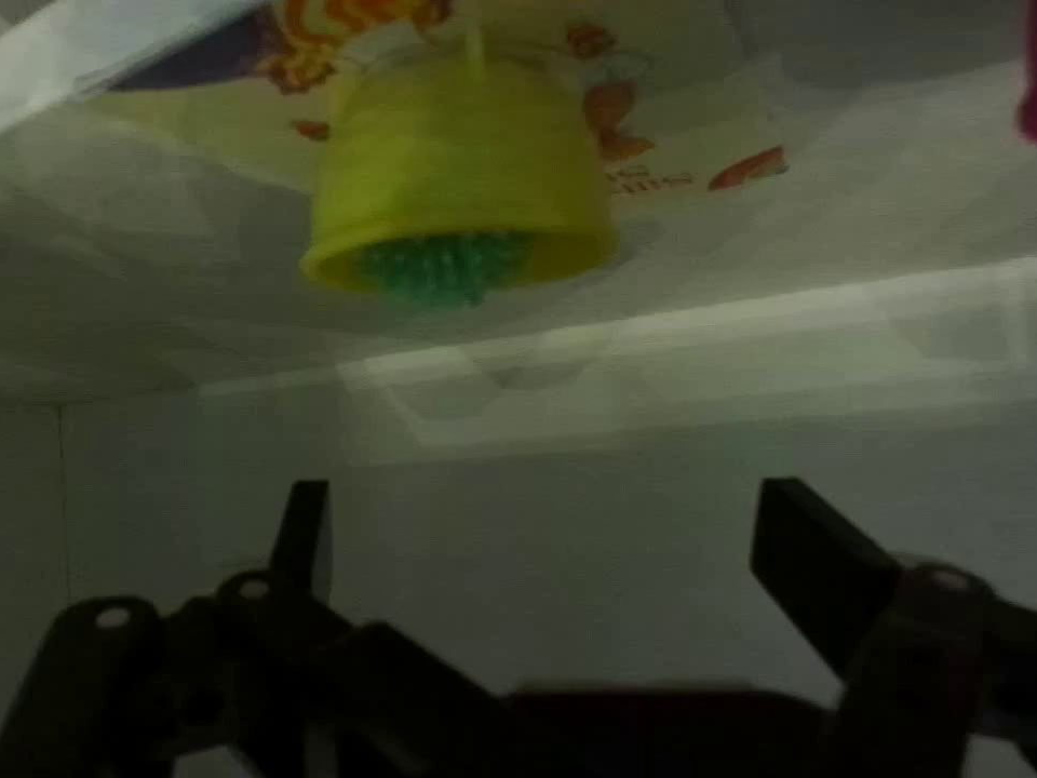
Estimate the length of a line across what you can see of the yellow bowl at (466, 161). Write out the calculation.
True size ≈ 5.0 cm
Opposite edges: (319, 177), (600, 165)
Size in the image = √((600 - 319)² + (177 - 165)²) = 281 px
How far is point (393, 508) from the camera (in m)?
0.584
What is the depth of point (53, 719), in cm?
8.9
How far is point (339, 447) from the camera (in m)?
0.607
